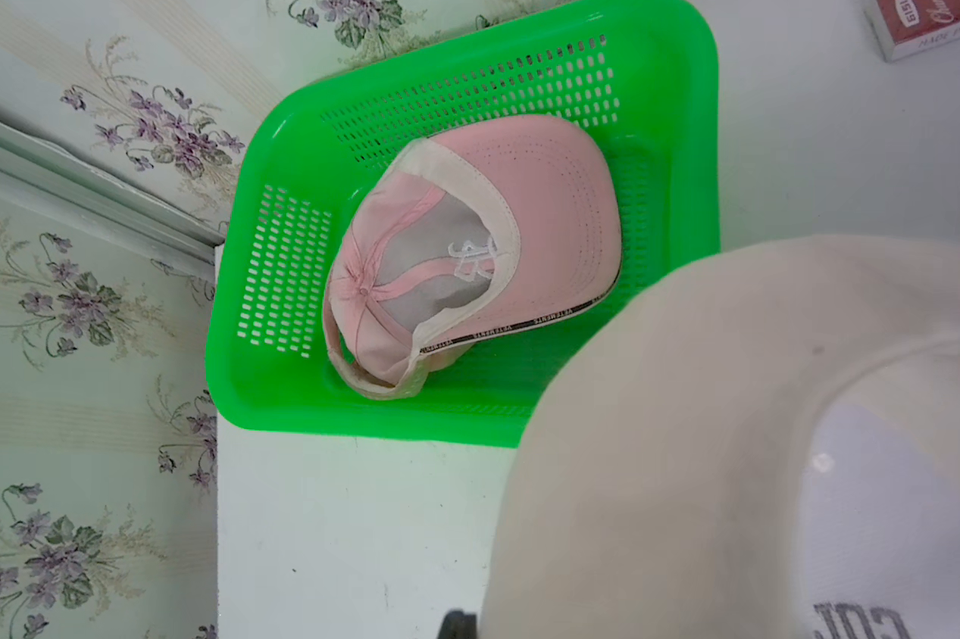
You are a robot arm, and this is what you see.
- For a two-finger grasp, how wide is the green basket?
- The true width of the green basket is 266 mm.
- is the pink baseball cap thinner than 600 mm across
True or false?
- true
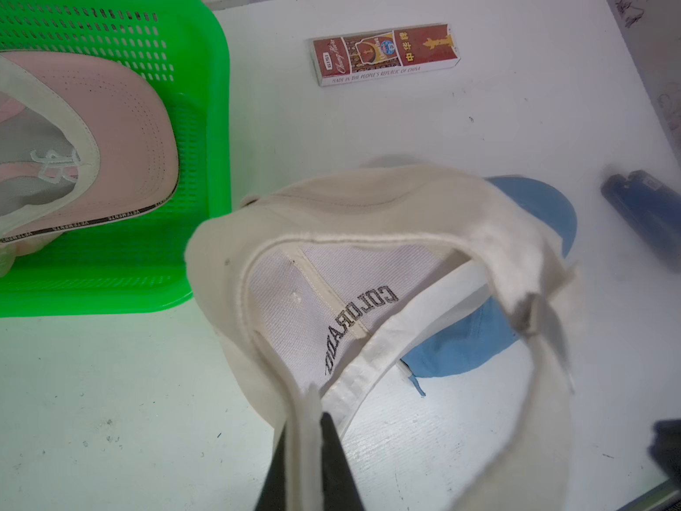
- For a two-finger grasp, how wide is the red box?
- The true width of the red box is 55 mm.
